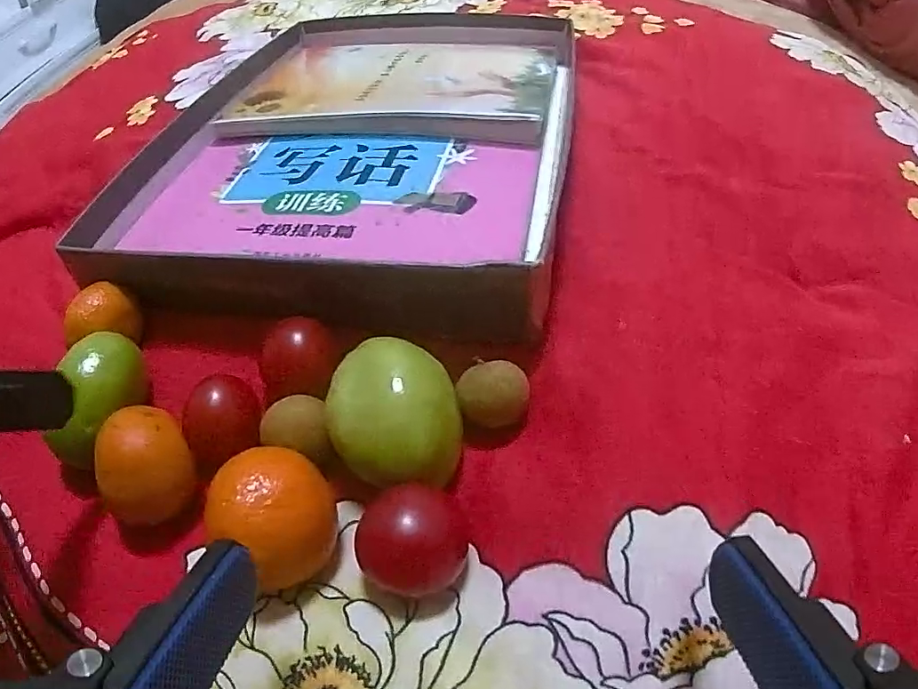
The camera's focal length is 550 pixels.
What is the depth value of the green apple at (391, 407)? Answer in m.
About 0.154 m
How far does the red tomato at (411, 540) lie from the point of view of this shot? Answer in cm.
About 13.8 cm
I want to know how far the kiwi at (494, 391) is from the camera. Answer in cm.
About 17.1 cm
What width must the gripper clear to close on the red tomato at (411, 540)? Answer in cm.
About 3.0 cm
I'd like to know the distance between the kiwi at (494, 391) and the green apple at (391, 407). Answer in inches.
About 1.3 in
